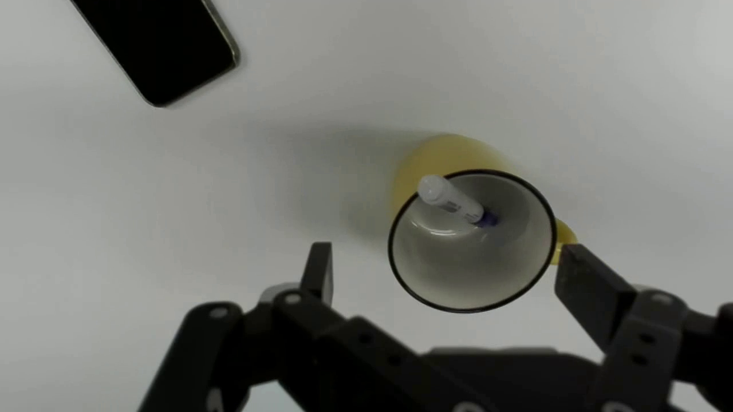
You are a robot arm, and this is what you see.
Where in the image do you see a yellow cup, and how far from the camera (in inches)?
(446,154), 10.1 inches

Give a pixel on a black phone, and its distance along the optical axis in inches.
(161,46), 10.7 inches

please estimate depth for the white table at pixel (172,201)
13.0 inches

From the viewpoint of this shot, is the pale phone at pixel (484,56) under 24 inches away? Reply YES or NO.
I can't tell, because I don't see any pale phone.

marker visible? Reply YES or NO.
YES

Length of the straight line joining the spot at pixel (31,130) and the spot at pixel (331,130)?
8.6 inches

